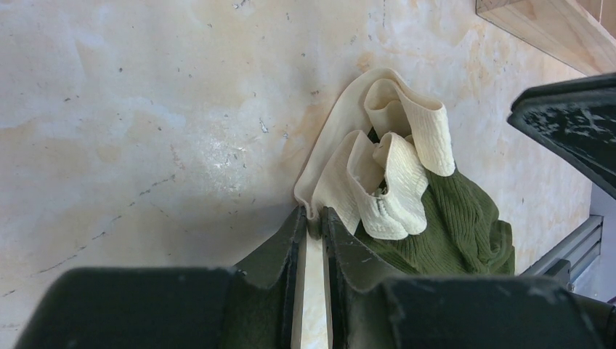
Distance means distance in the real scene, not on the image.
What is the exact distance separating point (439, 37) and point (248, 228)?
17.9 centimetres

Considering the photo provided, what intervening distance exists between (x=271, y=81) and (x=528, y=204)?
13.16 inches

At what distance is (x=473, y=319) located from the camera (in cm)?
3.0

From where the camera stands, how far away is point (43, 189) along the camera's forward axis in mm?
95

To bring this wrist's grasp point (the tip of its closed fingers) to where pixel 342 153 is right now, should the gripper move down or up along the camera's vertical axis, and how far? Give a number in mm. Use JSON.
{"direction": "up", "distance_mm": 30}

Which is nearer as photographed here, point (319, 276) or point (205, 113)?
point (205, 113)

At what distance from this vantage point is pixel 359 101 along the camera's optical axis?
0.165m

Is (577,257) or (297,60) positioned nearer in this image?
(297,60)

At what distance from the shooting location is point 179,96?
116 millimetres

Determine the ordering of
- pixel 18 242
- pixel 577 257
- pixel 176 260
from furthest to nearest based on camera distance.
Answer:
pixel 577 257 → pixel 176 260 → pixel 18 242

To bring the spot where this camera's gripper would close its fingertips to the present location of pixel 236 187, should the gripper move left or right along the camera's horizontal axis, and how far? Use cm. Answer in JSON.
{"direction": "left", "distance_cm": 3.3}

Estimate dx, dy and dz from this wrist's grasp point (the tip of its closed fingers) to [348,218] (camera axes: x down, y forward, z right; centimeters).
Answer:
(0.2, 0.1, 1.7)

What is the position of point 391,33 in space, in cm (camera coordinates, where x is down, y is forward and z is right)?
(-8.3, 18.3, 4.6)

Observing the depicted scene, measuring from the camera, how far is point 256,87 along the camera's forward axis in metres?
0.134

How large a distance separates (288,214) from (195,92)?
0.068 metres

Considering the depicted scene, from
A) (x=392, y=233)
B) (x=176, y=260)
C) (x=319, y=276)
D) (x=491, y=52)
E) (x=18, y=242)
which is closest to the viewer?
(x=18, y=242)

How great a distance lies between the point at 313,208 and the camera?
151 millimetres

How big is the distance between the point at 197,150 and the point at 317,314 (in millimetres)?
107

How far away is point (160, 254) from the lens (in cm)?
11.7

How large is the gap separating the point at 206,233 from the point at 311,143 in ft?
0.210

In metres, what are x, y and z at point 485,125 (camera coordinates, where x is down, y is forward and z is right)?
(-0.042, 0.264, 0.146)

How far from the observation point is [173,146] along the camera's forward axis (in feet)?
0.382

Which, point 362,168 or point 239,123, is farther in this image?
point 362,168

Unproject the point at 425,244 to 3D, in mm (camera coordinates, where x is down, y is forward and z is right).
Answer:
(39, 177, 63)

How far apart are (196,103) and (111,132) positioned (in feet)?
0.101

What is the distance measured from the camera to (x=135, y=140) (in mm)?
109

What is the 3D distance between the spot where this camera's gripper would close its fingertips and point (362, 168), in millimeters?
33
